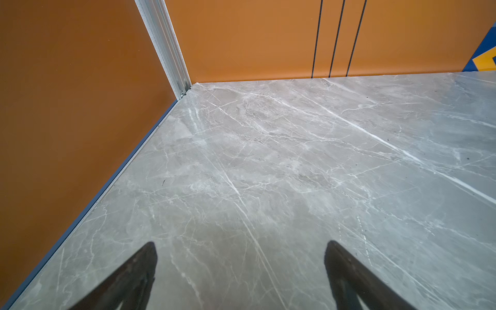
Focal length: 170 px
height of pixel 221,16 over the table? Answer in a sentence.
Measured up from the table, pixel 221,16 is at 12.0cm.
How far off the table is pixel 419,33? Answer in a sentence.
Relative to the table, the height of pixel 419,33 is 5.4cm.
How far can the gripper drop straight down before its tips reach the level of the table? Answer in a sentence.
To bring its tips level with the table, the hand must descend 7.7cm.
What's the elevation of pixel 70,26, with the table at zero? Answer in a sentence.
Pixel 70,26 is 16.2cm above the table.
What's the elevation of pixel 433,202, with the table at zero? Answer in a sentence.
Relative to the table, the height of pixel 433,202 is 0.0cm.
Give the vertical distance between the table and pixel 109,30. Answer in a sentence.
Pixel 109,30 is 14.4cm above the table.
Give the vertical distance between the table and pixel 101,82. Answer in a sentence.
Measured up from the table, pixel 101,82 is at 8.7cm.
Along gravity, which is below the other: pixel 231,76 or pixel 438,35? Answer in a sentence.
The one that's lower is pixel 231,76.
